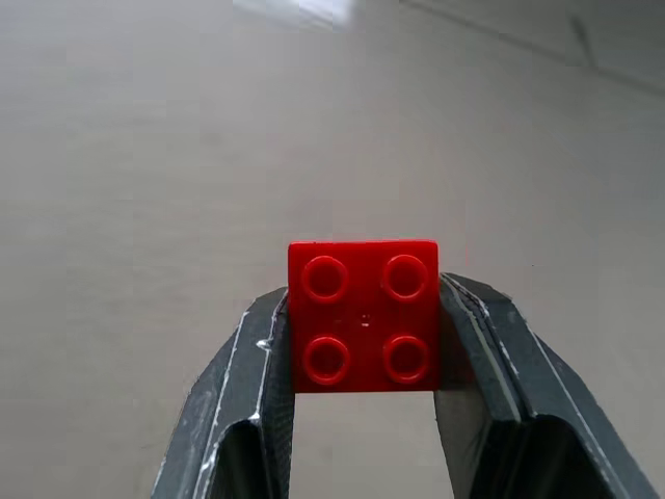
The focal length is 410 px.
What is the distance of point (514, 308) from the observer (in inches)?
2.82

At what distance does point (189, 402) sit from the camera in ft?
0.203

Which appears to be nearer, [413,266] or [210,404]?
[210,404]

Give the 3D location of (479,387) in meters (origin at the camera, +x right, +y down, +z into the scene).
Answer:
(0.023, 0.021, 0.062)

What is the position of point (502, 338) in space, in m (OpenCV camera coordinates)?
(0.028, 0.014, 0.066)

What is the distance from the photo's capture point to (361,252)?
0.273 feet

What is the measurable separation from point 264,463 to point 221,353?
18 millimetres

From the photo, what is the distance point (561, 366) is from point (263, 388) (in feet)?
0.148

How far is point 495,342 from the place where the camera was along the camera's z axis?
0.066 m

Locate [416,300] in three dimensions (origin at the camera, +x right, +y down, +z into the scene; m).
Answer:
(0.017, 0.011, 0.083)

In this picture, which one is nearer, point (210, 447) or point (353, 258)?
point (210, 447)

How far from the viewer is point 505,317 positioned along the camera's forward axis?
0.229 feet

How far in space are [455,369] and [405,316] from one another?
15mm

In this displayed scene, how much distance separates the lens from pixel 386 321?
3.30 inches

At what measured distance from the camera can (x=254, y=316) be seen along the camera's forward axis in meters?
0.079

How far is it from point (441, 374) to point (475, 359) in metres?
0.019

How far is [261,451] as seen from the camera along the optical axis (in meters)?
0.061

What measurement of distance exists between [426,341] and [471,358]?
0.059 ft

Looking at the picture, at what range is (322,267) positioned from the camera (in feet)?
0.273

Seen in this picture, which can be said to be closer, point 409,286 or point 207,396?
point 207,396
